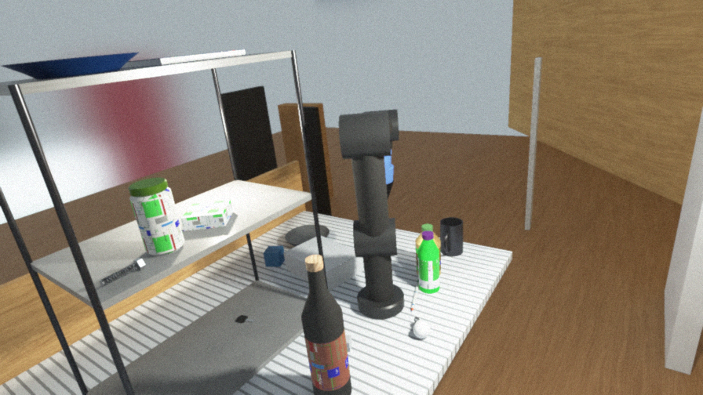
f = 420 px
1. Nearer to camera: the bottle located at (x=325, y=335), or the spot at pixel (x=199, y=389)? Return JSON.
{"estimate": "bottle located at (x=325, y=335)"}
2. Who's closer to the camera, the spot at pixel (x=582, y=295) or the bulb located at (x=420, y=327)? Return JSON.
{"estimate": "bulb located at (x=420, y=327)"}
3. what's the real distance the bottle located at (x=325, y=335) to the bulb located at (x=420, y=327)
(in m) Return JSON.
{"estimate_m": 0.285}
4. Please tell me the depth of the box located at (x=207, y=215) as seen from the camera. (in m) Return JSON.
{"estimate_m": 0.815}
5. In the actual world, the plate located at (x=72, y=66) is how far from the box located at (x=207, y=215)? (in m) Return JSON.
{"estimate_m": 0.341}
6. Taking depth into account, what's the distance between the spot at pixel (x=582, y=295) and the spot at pixel (x=89, y=309)? (in m) Return JSON.
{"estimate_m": 2.183}
